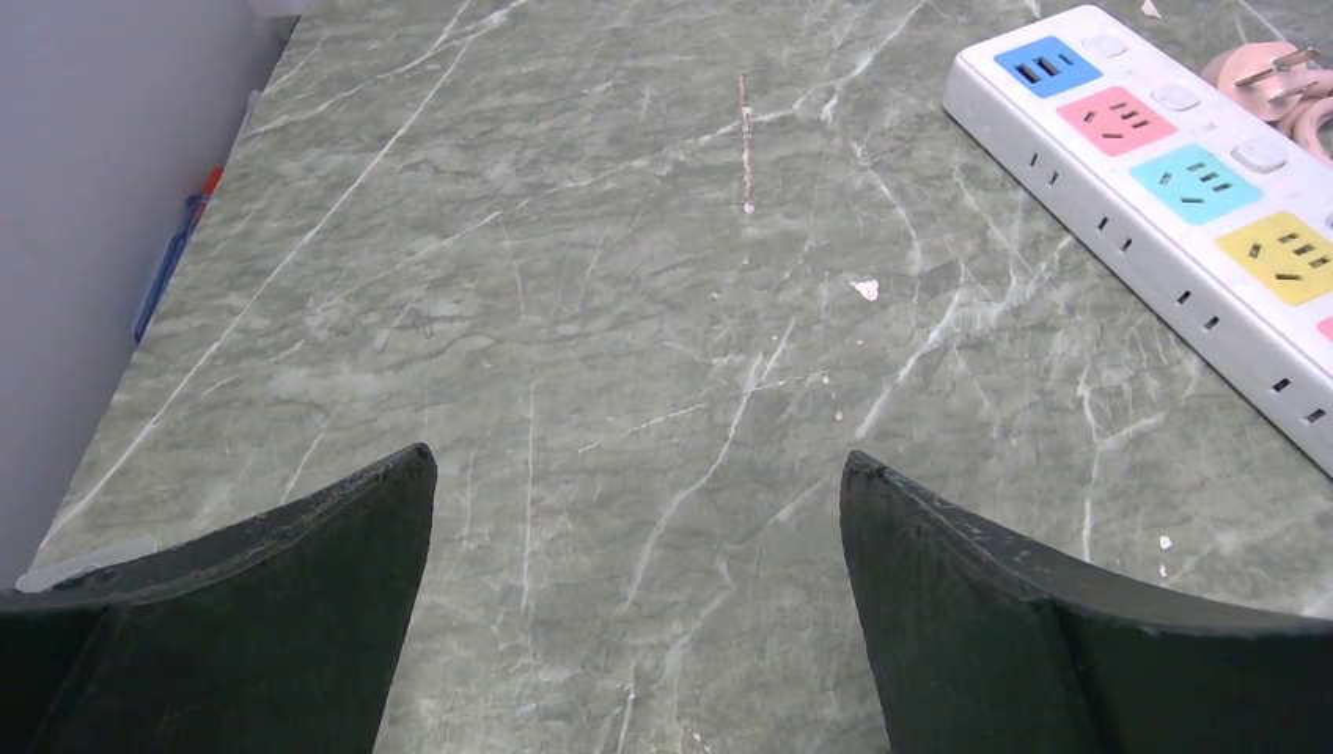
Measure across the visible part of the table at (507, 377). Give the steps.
Real span ~ 44.3 cm
Edge pixels: (124, 377), (1217, 377)
Apparent span = 1217 - 124 = 1093 px
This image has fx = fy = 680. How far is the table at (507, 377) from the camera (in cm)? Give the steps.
Distance from the camera = focal length * real span / apparent span = 680 * 44.3 / 1093 = 27.6 cm
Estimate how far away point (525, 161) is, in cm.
34.4
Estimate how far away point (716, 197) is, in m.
0.32
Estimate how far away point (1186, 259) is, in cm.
24.3
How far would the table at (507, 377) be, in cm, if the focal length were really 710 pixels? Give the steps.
Distance from the camera = focal length * real span / apparent span = 710 * 44.3 / 1093 = 28.8 cm
